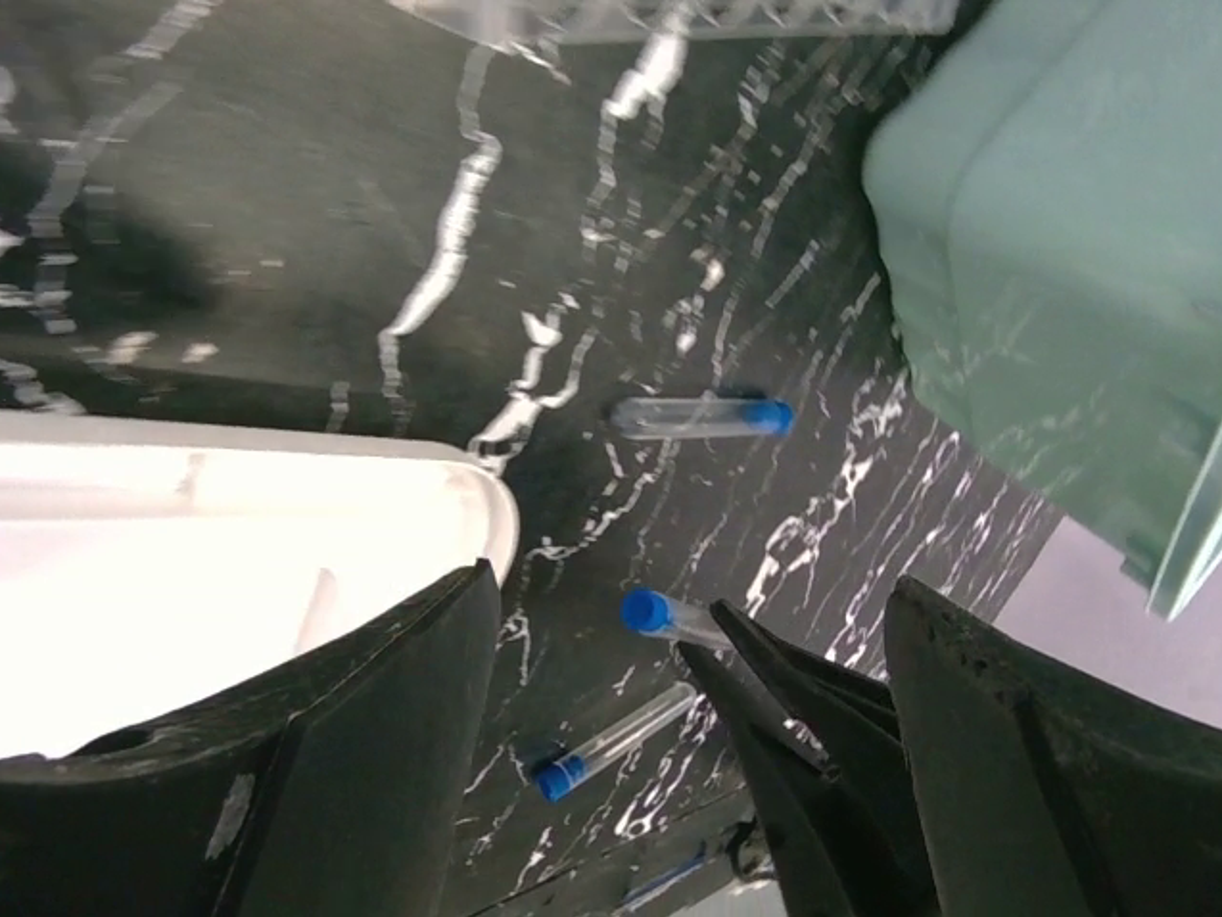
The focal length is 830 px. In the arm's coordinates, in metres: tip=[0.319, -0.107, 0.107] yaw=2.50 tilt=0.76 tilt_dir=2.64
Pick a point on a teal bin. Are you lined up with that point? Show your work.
Teal bin: at (1167, 167)
Spot straight below the gripper: (425, 348)
Offset right in the picture ~ 0.163 m
Offset up in the picture ~ 0.026 m
Picture right, in the arm's axes = (cos(yaw), sin(yaw)) = (cos(2.50), sin(2.50)) = (-0.801, 0.598)
Picture up, in the arm's axes = (-sin(yaw), cos(yaw)) = (-0.598, -0.801)
Move = offset right * picture right + offset up * picture up = 0.163 * (-0.801, 0.598) + 0.026 * (-0.598, -0.801) = (-0.146, 0.077) m
New position = tip + move = (0.319, -0.107) + (-0.146, 0.077) = (0.173, -0.030) m
Distance to move = sqrt((-0.146)**2 + 0.077**2) = 0.165 m
Lined up (within 0.02 m)? 0.165 >= 0.02, so no
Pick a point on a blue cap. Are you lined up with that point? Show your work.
Blue cap: at (770, 417)
Spot straight below the gripper: (425, 348)
Offset right in the picture ~ 0.114 m
Offset up in the picture ~ -0.083 m
Picture right, in the arm's axes = (cos(yaw), sin(yaw)) = (cos(2.50), sin(2.50)) = (-0.801, 0.598)
Picture up, in the arm's axes = (-sin(yaw), cos(yaw)) = (-0.598, -0.801)
Move = offset right * picture right + offset up * picture up = 0.114 * (-0.801, 0.598) + (-0.083) * (-0.598, -0.801) = (-0.042, 0.135) m
New position = tip + move = (0.319, -0.107) + (-0.042, 0.135) = (0.277, 0.028) m
Distance to move = sqrt((-0.042)**2 + 0.135**2) = 0.141 m
Lined up (within 0.02 m)? 0.141 >= 0.02, so no
